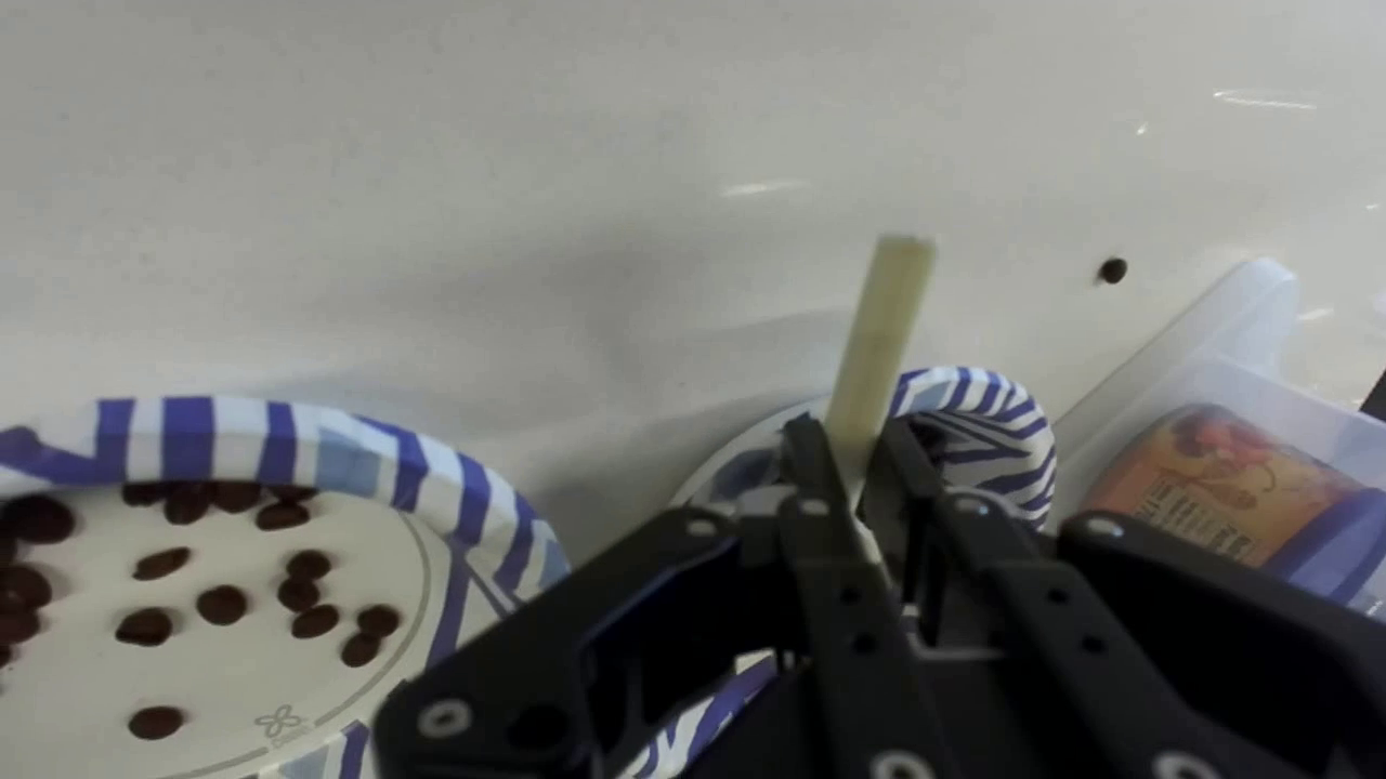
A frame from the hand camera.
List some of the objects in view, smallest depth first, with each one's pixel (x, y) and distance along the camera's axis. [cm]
- dark brown bean: [37, 518]; 13.7 cm
- dark brown bean: [22, 586]; 14.0 cm
- dark brown bean: [132, 493]; 14.1 cm
- dark brown bean: [15, 626]; 14.4 cm
- dark brown bean: [186, 503]; 14.5 cm
- dark brown bean: [231, 497]; 15.0 cm
- dark brown bean: [162, 564]; 15.2 cm
- dark brown bean: [277, 516]; 15.6 cm
- dark brown bean: [145, 628]; 15.6 cm
- dark brown bean: [224, 605]; 16.2 cm
- dark brown bean: [308, 564]; 16.6 cm
- dark brown bean: [297, 595]; 16.9 cm
- dark brown bean: [159, 723]; 17.3 cm
- dark brown bean: [318, 620]; 17.6 cm
- dark brown bean: [375, 620]; 18.5 cm
- dark brown bean: [361, 648]; 18.7 cm

